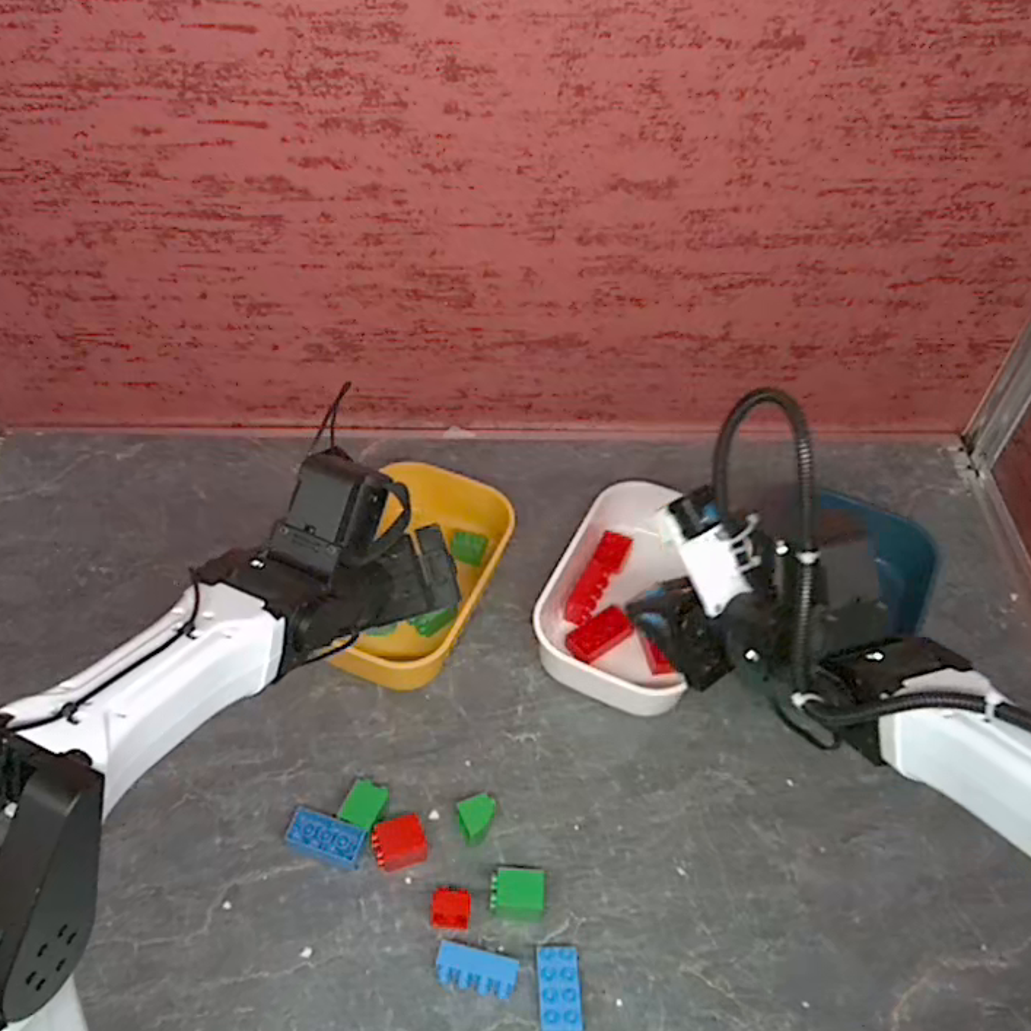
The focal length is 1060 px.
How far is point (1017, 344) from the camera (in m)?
1.16
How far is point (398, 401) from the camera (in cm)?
123.6
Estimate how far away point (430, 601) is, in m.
0.84
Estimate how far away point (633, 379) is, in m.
1.20
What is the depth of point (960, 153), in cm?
98.6
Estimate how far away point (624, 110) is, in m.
0.95
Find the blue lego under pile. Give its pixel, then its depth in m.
(336, 845), 0.910 m
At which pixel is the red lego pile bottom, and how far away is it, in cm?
(401, 843), 91.8 cm
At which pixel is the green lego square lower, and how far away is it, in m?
(516, 893), 0.877 m
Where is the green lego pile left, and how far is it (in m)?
(362, 801), 0.922 m
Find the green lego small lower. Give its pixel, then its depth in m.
(476, 817), 0.916 m
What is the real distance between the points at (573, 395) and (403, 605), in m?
0.49
